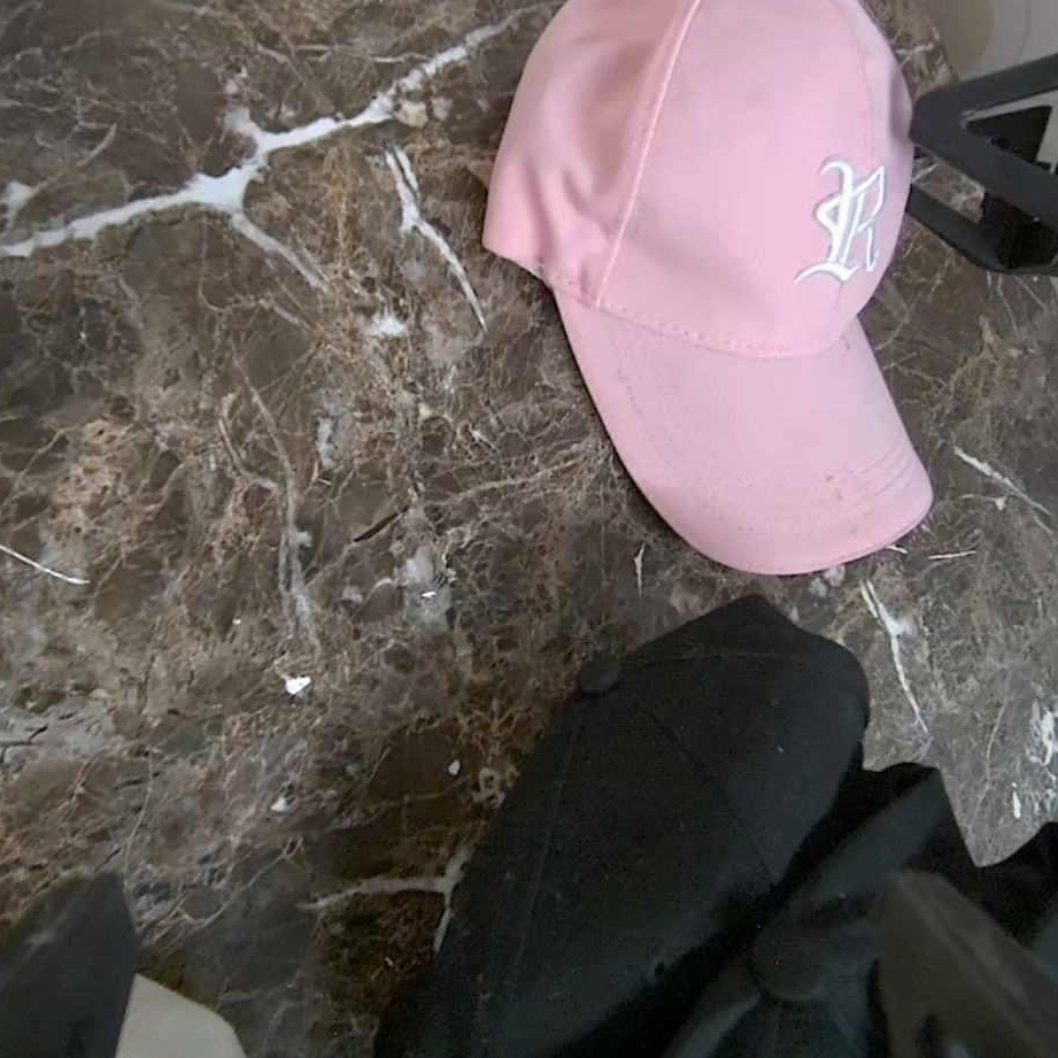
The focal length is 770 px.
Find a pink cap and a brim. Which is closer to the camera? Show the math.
Pink cap: pixel (703, 169), depth ≈ 25.3 cm
Brim: pixel (772, 461), depth ≈ 30.1 cm
Depths: 25.3 < 30.1
Closer: pink cap
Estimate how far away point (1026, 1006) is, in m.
0.071
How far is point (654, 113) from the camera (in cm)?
25.0
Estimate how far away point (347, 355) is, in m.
0.262
